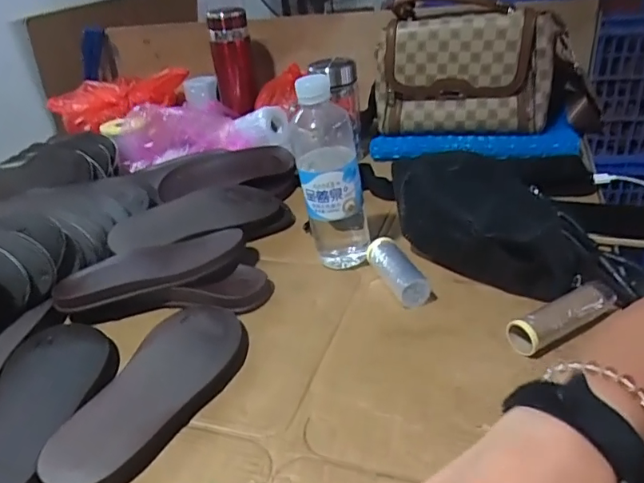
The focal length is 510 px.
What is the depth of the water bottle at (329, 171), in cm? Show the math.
Edge pixels: (308, 74), (348, 269)
Actual size across the line of sight ≈ 21.0 cm
Size in pixels = √((348 − 308)² + (269 − 74)²) = 199 px
Depth = focal length × actual size / size in pixels = 510 × 21.0 / 199 = 53.8 cm
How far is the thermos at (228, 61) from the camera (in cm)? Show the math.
Edge pixels: (224, 7), (240, 115)
Actual size across the line of sight ≈ 20.4 cm
Size in pixels = √((240 − 224)² + (115 − 7)²) = 109 px
Depth = focal length × actual size / size in pixels = 510 × 20.4 / 109 = 95.4 cm
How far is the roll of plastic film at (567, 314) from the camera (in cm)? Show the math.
Edge pixels: (509, 344), (613, 292)
Actual size across the line of sight ≈ 10.2 cm
Size in pixels = √((613 − 509)² + (344 − 292)²) = 116 px
Depth = focal length × actual size / size in pixels = 510 × 10.2 / 116 = 44.8 cm
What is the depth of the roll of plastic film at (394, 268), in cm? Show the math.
Edge pixels: (373, 240), (424, 304)
Actual size across the line of sight ≈ 8.5 cm
Size in pixels = √((424 − 373)² + (304 − 240)²) = 82 px
Depth = focal length × actual size / size in pixels = 510 × 8.5 / 82 = 52.9 cm
